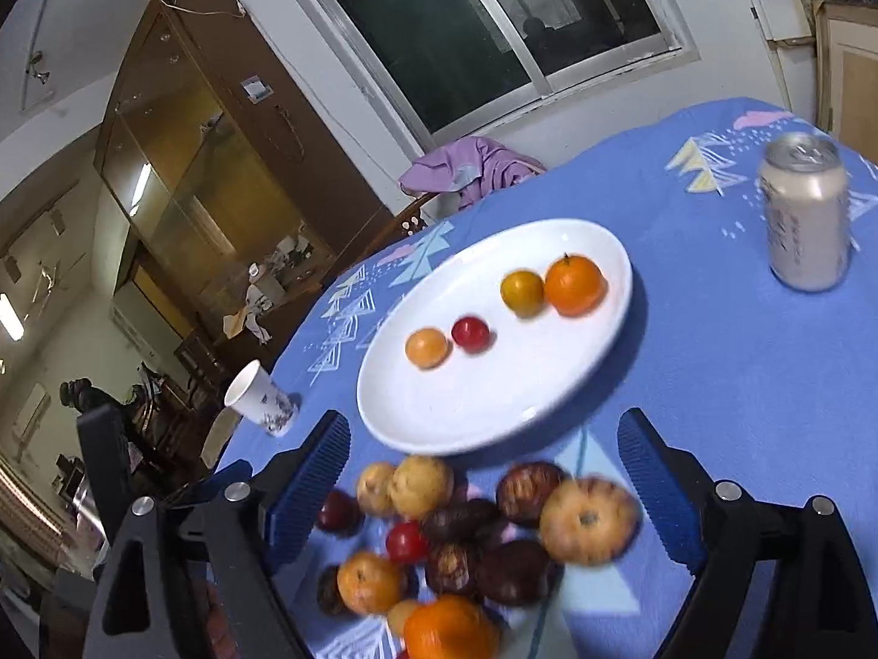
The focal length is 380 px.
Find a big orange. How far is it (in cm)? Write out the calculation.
Position in the image: (573, 282)
Endpoints: (552, 264), (595, 306)
Size in pixels = sqrt((595 - 552)^2 + (306 - 264)^2) = 60 px
Actual size: about 4.5 cm
Depth = focal length * actual size / size in pixels = 380 * 4.5 / 60 = 28.5 cm
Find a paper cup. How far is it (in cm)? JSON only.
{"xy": [254, 396], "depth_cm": 38.5}
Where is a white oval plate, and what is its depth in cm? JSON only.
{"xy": [457, 407], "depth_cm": 28.8}
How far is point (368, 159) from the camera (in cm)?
143.6
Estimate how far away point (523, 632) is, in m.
0.140
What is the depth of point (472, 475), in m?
0.240
